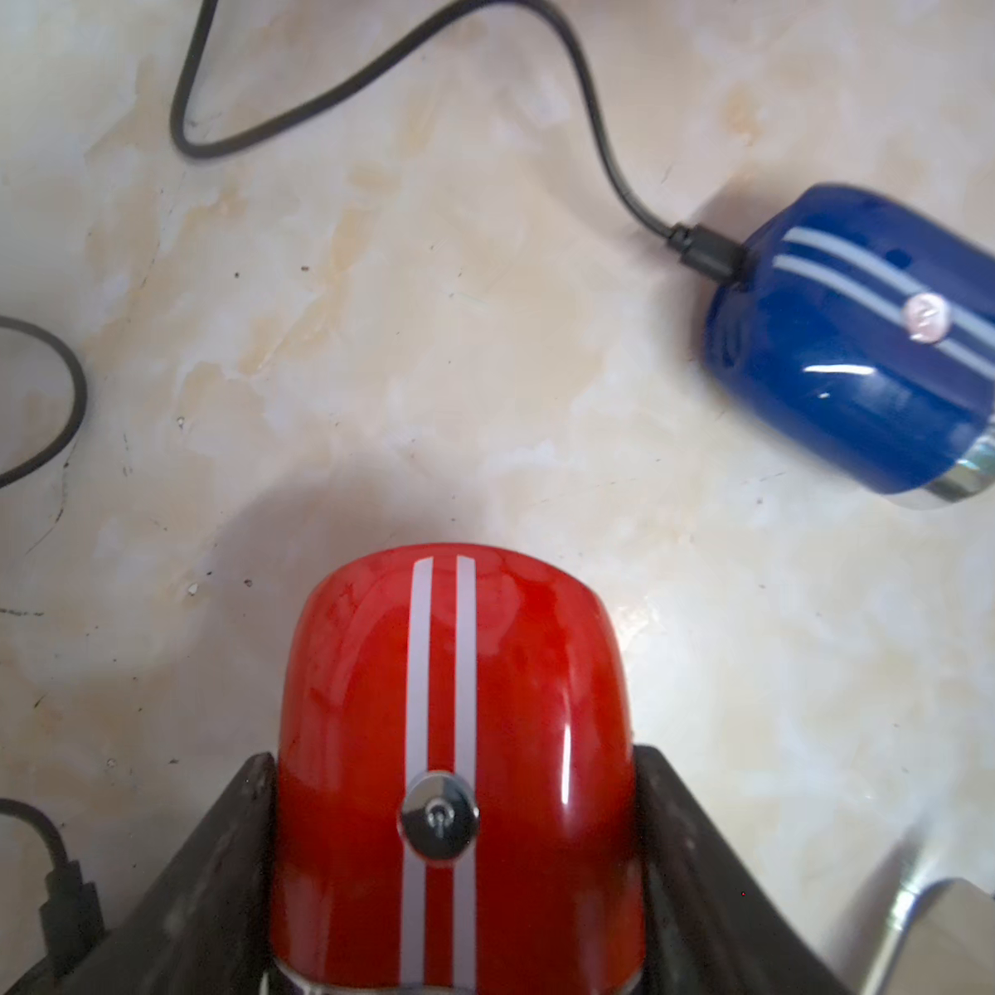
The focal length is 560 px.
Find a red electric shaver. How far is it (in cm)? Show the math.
Position in the image: (449, 657)
Opposite edges: (279, 769), (633, 769)
Size in pixels = 633 - 279 = 354 px
Physical size ≈ 5.1 cm
Depth = focal length × physical size / size in pixels = 560 × 5.1 / 354 = 8.1 cm
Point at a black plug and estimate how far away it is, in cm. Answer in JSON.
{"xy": [64, 905], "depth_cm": 10.7}
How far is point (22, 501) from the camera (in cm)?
12.5
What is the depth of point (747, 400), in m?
0.13
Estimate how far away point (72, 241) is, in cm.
13.0
